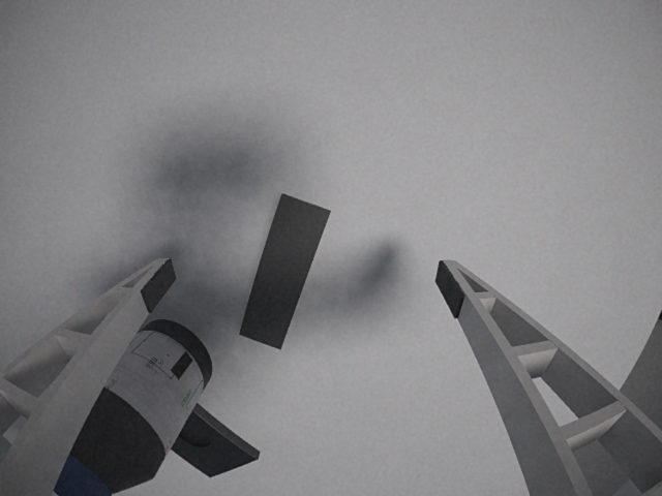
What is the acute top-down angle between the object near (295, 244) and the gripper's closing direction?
70 degrees
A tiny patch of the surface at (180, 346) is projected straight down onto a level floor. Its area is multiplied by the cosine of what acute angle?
89 degrees
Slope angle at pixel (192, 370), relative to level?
90 degrees
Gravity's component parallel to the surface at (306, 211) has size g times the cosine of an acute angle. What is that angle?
90 degrees
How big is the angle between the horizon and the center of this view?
77 degrees
